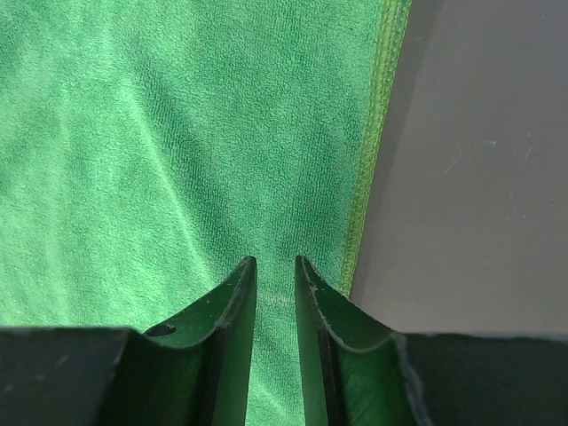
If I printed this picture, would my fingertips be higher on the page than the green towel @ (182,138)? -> No.
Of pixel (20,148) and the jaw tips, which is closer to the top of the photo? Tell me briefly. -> Pixel (20,148) is closer to the top edge than the jaw tips.
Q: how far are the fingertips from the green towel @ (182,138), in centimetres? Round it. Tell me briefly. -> Approximately 7 cm.
